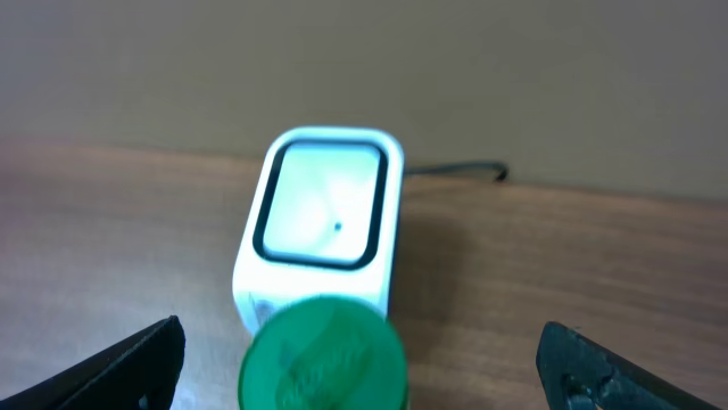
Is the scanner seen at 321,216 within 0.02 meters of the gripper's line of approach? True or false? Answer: False
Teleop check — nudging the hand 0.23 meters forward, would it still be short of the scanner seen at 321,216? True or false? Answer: False
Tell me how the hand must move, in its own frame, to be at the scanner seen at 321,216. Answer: Left: 0.023 meters, down: 0.024 meters and forward: 0.119 meters
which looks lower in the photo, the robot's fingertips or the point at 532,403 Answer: The point at 532,403
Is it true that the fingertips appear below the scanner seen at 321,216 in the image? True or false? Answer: True
